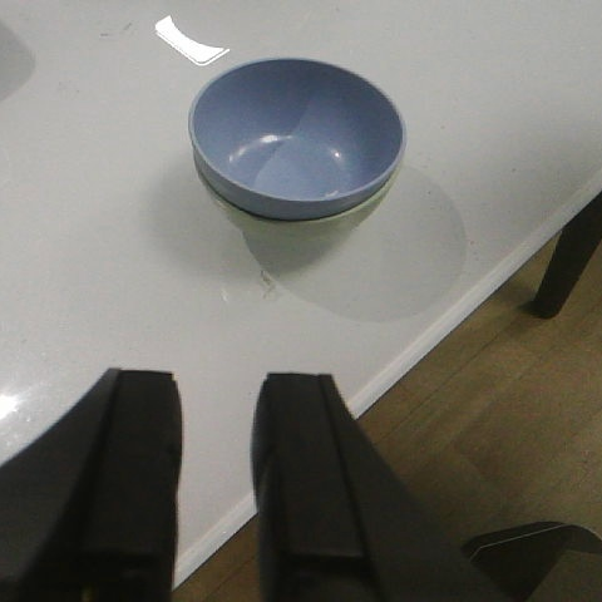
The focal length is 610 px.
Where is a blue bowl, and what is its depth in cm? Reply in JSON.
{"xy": [299, 138], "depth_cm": 44.3}
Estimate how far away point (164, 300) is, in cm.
40.5
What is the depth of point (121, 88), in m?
0.529
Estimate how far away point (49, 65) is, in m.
0.556
